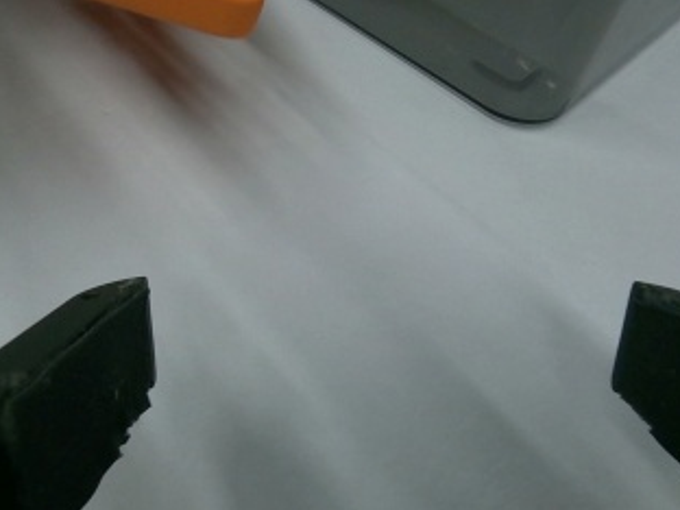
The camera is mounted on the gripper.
Give me the depth of point (266, 116). (in centimetres) 16.9 cm.
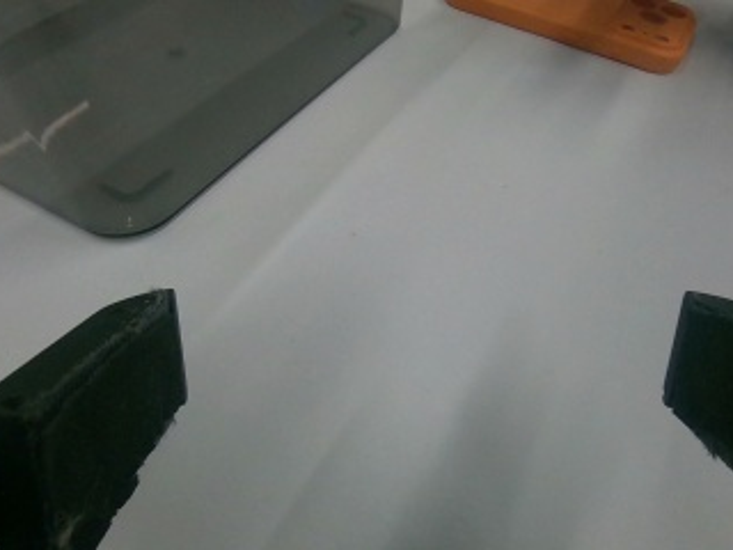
Give me the depth of point (619, 344). (in centimetres) 17.3 cm.
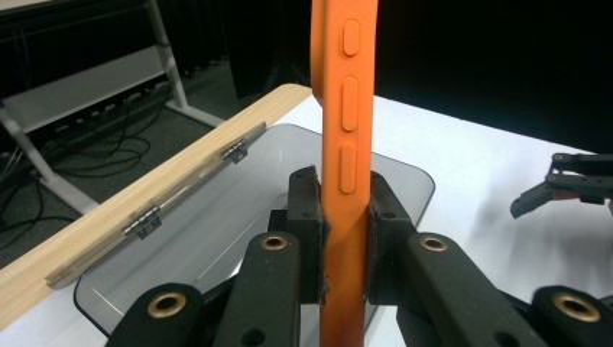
Give me the depth of point (421, 174). (in centimetres) 26.6 cm.
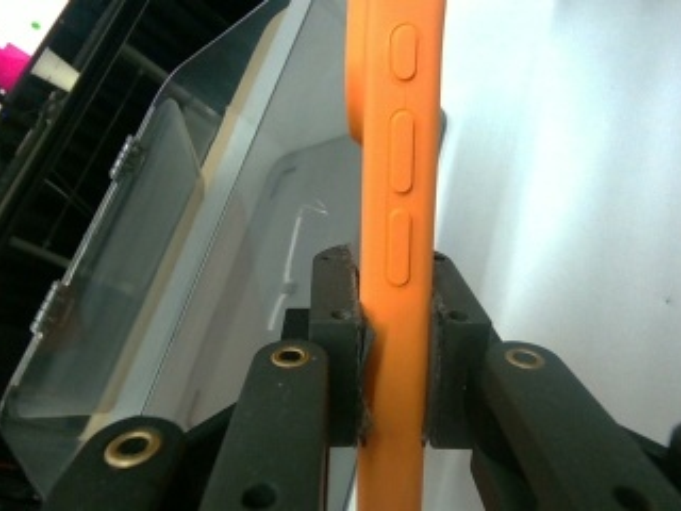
Give me the depth of point (396, 363). (in centimetres) 8.1 cm.
